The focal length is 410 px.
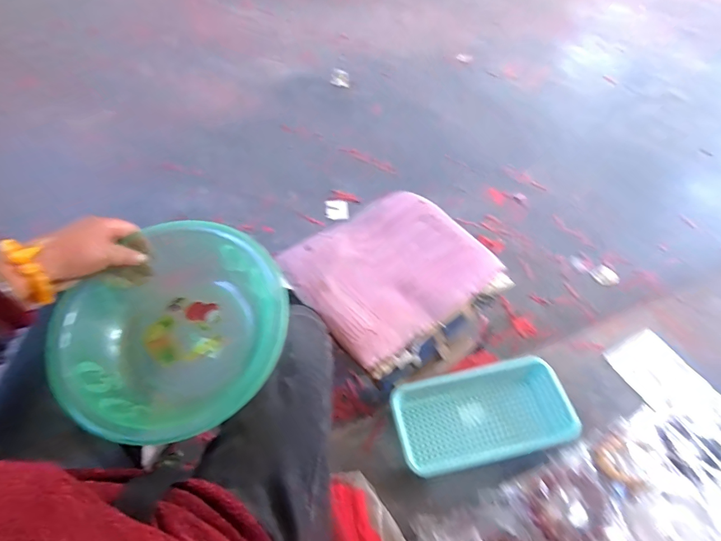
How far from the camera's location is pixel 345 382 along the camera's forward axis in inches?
34.93

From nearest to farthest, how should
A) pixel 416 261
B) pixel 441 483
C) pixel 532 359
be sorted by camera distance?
pixel 441 483 → pixel 532 359 → pixel 416 261

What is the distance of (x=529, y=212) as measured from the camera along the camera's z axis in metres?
1.20

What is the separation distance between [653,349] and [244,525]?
0.73 m

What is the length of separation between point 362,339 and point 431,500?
0.25 meters

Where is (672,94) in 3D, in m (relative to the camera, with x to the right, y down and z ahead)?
(1.288, -0.728, 1.693)

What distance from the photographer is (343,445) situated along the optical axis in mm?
642

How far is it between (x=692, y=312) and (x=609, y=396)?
275 mm

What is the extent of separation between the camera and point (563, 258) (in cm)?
109.7

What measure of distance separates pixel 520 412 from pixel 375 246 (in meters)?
0.37

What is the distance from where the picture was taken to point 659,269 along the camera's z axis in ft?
3.51

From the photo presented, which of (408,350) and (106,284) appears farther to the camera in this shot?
(408,350)

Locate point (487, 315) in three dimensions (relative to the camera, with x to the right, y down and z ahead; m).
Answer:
(0.304, 0.107, 0.977)

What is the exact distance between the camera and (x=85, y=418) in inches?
15.70

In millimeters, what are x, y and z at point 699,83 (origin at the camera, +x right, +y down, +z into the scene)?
(1429, -790, 1727)

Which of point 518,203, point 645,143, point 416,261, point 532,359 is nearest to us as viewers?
point 532,359

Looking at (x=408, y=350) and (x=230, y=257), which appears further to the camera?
(x=408, y=350)

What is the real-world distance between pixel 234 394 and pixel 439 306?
388 mm

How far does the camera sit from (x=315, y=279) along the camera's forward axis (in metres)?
0.70

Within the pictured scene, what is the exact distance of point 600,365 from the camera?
0.71 metres

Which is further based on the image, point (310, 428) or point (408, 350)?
point (408, 350)

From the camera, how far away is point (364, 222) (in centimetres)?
77.0

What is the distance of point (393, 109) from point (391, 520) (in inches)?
52.16
